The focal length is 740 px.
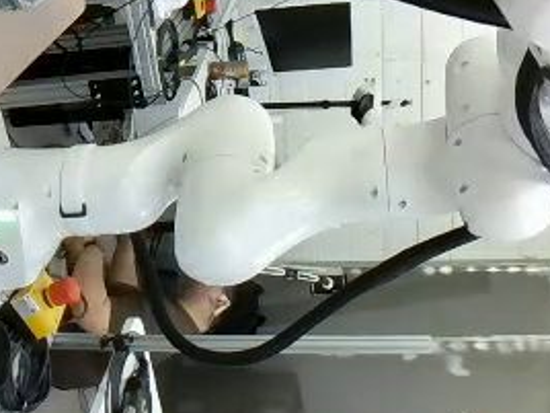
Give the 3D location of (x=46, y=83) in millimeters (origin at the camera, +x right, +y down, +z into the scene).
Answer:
(-632, -351, 1995)

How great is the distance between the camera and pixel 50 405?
3.617 ft

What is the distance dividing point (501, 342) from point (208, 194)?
125.91 inches

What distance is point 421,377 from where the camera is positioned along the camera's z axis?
3.53 meters

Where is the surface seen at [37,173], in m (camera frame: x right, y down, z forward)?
(-0.284, -0.042, 0.864)

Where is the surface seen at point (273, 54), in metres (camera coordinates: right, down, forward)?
(0.003, -0.598, 2.897)

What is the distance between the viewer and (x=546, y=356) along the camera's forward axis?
3.56 m

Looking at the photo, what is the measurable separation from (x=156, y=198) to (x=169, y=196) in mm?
15

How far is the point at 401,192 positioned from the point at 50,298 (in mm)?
540

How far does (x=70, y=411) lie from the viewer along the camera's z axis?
1.12 meters

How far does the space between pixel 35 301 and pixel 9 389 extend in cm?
13.4

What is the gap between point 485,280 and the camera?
4.07 meters

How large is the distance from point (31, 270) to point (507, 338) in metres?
3.19

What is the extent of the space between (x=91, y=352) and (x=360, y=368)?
254.7 cm

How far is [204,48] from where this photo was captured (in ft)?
7.74

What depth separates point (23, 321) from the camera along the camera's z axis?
1.00m

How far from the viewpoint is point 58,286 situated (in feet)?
3.33

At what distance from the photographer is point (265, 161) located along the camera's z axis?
866mm
